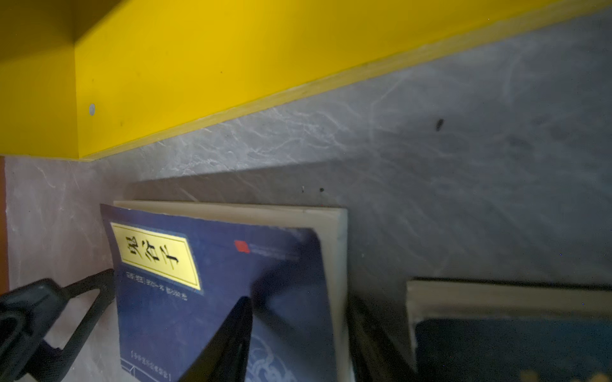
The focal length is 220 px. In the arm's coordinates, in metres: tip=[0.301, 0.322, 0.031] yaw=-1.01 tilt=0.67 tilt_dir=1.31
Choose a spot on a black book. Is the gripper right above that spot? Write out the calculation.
Black book: pixel (496, 347)
Spot straight below the gripper: (296, 307)
Offset right in the image: about 0.065 m
Offset up in the image: about 0.010 m (as if seen from straight overhead; perspective puts the point's pixel below the landing spot)
Image right, in the arm's axes = (cos(yaw), sin(yaw)) = (cos(-1.01), sin(-1.01)) = (0.532, -0.847)
Image up, in the arm's axes = (-sin(yaw), cos(yaw)) = (0.847, 0.532)
Move = offset right * image right + offset up * image up = 0.065 * (0.532, -0.847) + 0.010 * (0.847, 0.532) = (0.043, -0.050) m
Goal = tip + move = (0.301, 0.322) + (0.043, -0.050) = (0.344, 0.272) m
Distance to move = sqrt(0.043^2 + (-0.050)^2) = 0.066 m
Lined up (within 0.02 m)? 0.066 >= 0.02, so no
